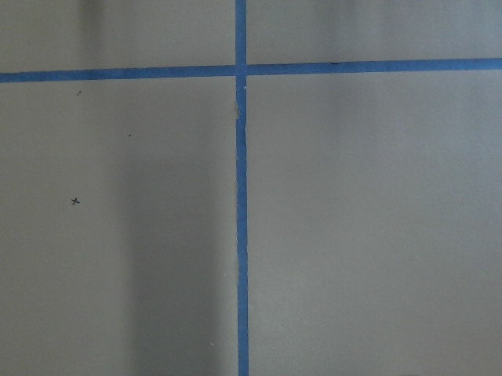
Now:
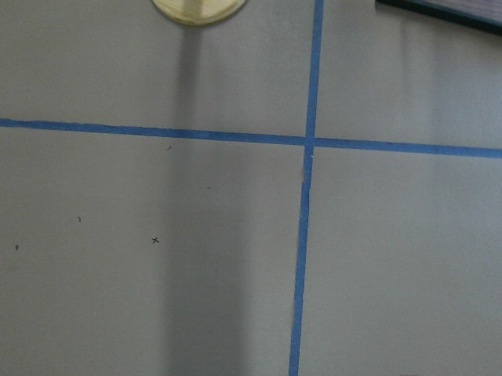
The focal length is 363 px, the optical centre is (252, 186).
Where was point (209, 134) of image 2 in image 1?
[123, 72]
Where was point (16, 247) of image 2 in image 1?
out of view
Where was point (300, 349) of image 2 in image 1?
[249, 307]
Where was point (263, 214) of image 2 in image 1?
[194, 160]
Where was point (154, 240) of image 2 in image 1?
[74, 201]
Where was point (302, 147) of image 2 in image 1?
[233, 78]
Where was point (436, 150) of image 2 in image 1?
[388, 67]
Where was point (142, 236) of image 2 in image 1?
[60, 197]
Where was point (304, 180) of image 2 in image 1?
[238, 116]
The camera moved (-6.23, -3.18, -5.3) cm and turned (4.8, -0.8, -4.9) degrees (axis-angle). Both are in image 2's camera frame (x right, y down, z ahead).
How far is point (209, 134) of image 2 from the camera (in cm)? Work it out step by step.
Match in image 1: (123, 72)
Lens distortion: small
With the camera's turn undone = (123, 72) rotated by (-4.8, 0.8, 4.9) degrees = (140, 95)
Disparity in x = 140 - 209 = -69 px
Pixels from centre = 140 - 252 = -112 px
Depth = (focal length * move right - pixels from centre * move ahead) / disparity = (363 * (-6.23) - (-112) * (-5.3)) / (-69) = (-2261.49 - 593.6) / (-69) = -2855.09 / (-69) = 41.4 cm
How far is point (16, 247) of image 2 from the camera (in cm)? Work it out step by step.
Match in image 1: out of view, so can't triangulate
Depth by eye ≈ 42.5 cm
